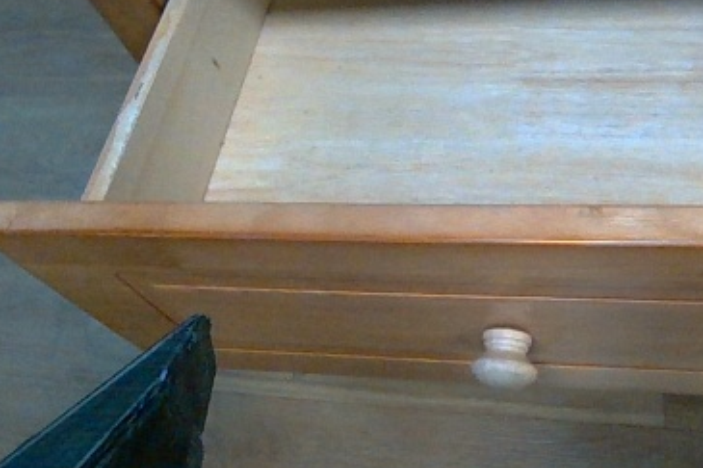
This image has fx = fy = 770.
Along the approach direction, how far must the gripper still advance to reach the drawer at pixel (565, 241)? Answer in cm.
11.2 cm

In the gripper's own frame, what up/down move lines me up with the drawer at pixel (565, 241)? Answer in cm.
6.6 cm down

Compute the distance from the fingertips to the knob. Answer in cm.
18.9 cm

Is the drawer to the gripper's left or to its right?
right

